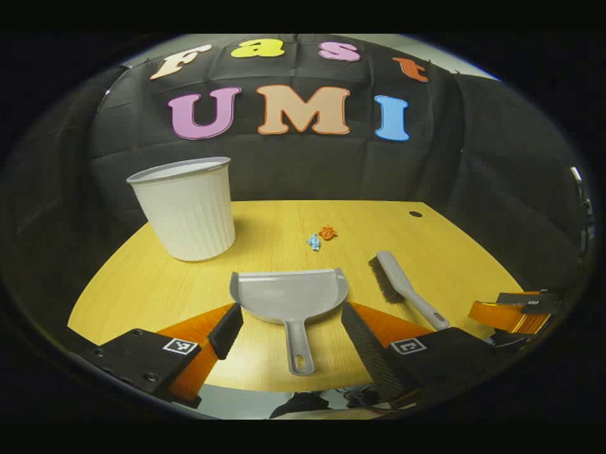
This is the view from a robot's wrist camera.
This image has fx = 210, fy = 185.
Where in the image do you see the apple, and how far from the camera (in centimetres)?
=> not visible
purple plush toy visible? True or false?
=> false
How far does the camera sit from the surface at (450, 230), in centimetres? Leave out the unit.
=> 59.8
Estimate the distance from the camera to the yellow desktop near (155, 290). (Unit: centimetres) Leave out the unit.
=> 32.4
